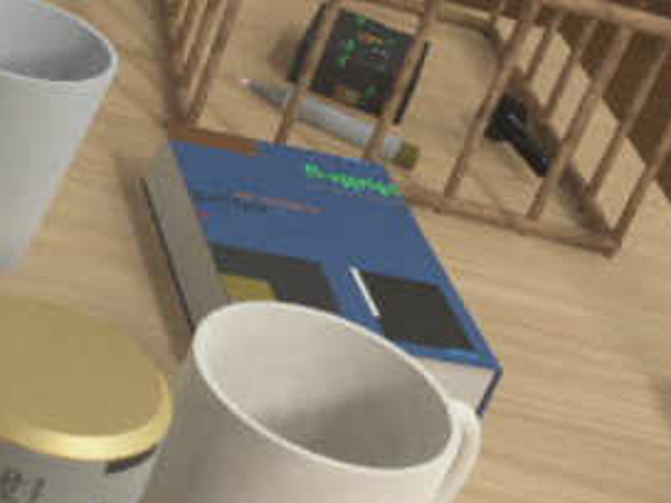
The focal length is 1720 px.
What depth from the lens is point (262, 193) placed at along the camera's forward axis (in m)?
0.812

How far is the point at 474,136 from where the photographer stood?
92.7 centimetres

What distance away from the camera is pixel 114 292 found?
0.756 metres

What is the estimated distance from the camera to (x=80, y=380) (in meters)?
0.488

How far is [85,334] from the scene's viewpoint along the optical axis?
510 millimetres

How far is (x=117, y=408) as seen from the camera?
1.586ft

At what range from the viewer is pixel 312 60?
2.923 feet

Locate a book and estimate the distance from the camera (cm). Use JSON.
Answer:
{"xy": [312, 247], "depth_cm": 78.2}

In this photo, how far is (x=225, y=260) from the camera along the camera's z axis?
29.25 inches
